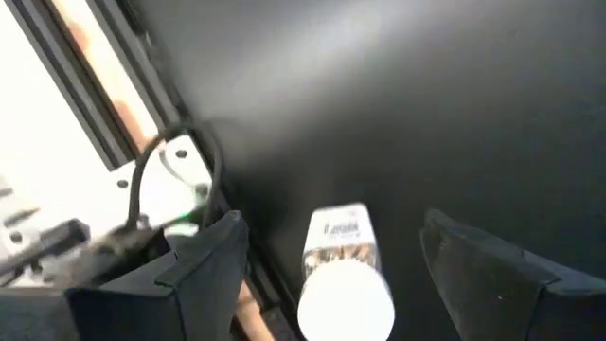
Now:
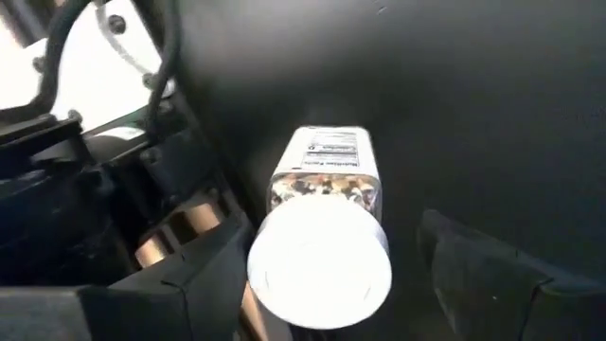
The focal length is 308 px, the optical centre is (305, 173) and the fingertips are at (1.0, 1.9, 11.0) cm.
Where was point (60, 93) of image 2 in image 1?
[140, 209]
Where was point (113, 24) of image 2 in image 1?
[178, 154]
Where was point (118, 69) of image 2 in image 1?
[171, 184]
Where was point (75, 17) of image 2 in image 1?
[150, 153]
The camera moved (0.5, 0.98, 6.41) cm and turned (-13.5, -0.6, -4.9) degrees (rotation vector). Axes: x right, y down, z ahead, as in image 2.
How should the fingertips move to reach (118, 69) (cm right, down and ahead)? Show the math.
Same point in image 1: (171, 184)
Lens distortion: small
With the camera's turn undone = (171, 184) rotated by (13.5, 0.6, 4.9) degrees = (174, 99)
Shift in x = 174 - 118 = 56 px
Pixels from centre = 174 - 305 = -131 px
Depth = (focal length * move right - pixels from centre * move ahead) / shift = (308 * 0.5 - (-131) * 6.41) / 56 = (154 - (-839.71)) / 56 = 993.71 / 56 = 17.7 cm
Right of the camera: about -10.9 cm
Down from the camera: about -6.1 cm
From the fingertips = (right, down, depth) - fingertips = (-10.9, -6.1, 17.7) - (1.0, 1.9, 11.0) = (-11.9, -8.0, 6.7) cm
Between the fingers? no
